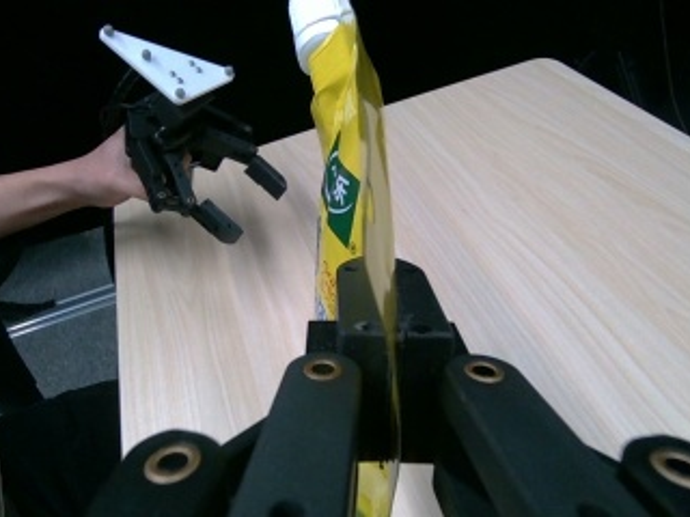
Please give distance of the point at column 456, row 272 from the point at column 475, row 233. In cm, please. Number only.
5.0
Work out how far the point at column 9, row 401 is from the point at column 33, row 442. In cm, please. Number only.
21.7
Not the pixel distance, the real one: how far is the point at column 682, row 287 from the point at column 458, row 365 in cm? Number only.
39.0
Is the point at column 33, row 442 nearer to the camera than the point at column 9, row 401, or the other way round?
point at column 33, row 442
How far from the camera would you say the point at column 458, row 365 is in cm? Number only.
7.3
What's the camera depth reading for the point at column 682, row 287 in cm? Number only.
37.4
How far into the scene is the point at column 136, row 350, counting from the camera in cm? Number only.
40.0
